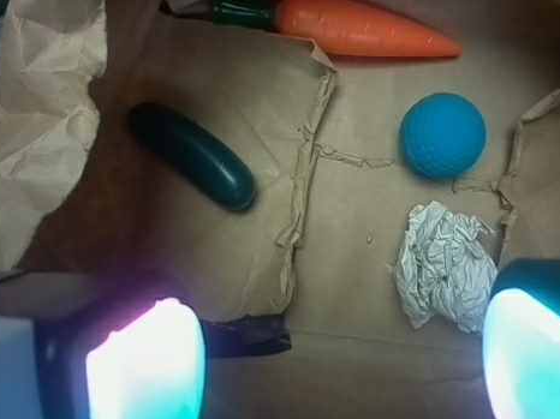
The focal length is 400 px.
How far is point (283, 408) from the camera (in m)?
0.19
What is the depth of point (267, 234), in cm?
19.7
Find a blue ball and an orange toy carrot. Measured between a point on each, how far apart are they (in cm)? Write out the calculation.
Blue ball: pixel (442, 136), depth ≈ 17.4 cm
Orange toy carrot: pixel (364, 24), depth ≈ 19.3 cm
Gap across the image ≈ 6.5 cm
Depth gap = 19.3 - 17.4 = 1.9 cm
Total distance = √(gap across the image² + depth gap²) = √(6.5² + 1.9²) = 6.8 cm
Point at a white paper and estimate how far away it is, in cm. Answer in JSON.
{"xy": [447, 264], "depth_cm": 16.8}
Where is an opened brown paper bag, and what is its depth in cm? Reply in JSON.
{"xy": [46, 105], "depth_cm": 10.1}
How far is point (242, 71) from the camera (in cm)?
20.4
